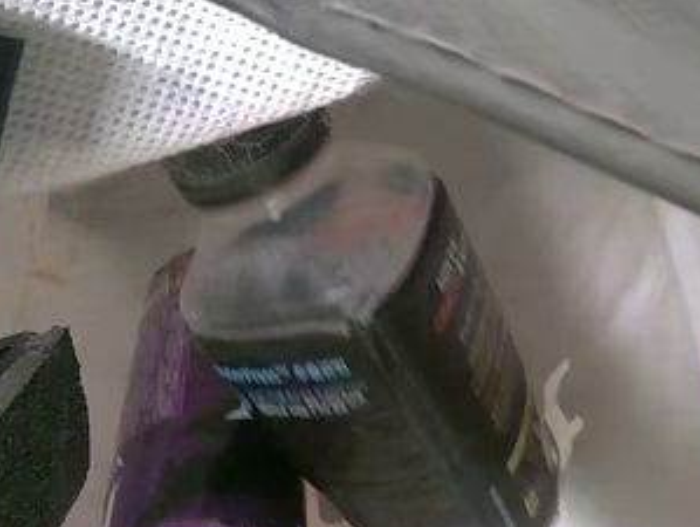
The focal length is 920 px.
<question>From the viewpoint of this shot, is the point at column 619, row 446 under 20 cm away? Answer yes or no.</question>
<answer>no</answer>
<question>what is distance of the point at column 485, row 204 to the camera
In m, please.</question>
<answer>roughly 0.385 m</answer>
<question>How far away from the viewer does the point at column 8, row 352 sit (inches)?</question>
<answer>roughly 4.4 in</answer>
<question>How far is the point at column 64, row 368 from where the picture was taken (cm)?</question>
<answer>roughly 11.6 cm</answer>
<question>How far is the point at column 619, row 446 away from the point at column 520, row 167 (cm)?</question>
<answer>roughly 13.7 cm</answer>
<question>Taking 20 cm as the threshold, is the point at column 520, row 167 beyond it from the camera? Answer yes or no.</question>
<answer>yes</answer>
